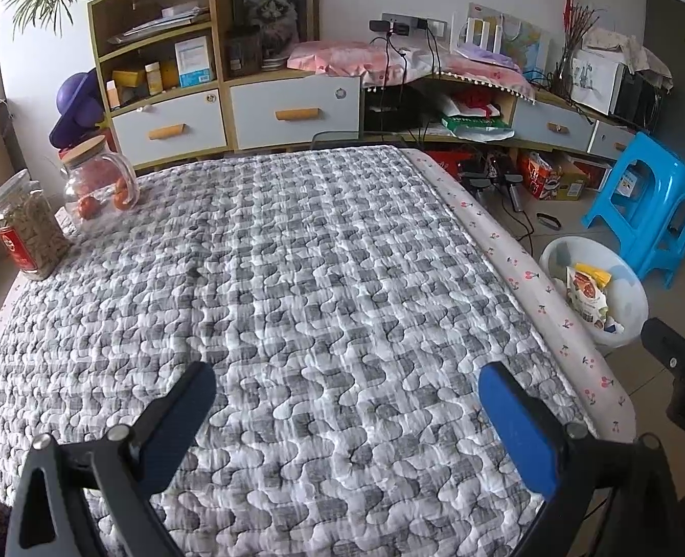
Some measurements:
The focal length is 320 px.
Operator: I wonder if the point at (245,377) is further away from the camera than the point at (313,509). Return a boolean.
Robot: True
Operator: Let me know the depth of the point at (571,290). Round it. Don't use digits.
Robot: Thirty-three centimetres.
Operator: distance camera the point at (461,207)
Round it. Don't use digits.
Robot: Forty-one centimetres.
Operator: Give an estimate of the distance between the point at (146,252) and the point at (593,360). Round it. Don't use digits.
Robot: Fifty-one centimetres.
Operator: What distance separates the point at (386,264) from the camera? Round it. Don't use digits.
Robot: Thirty-two centimetres.
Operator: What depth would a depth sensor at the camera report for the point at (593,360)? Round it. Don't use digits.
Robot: Twenty-three centimetres.
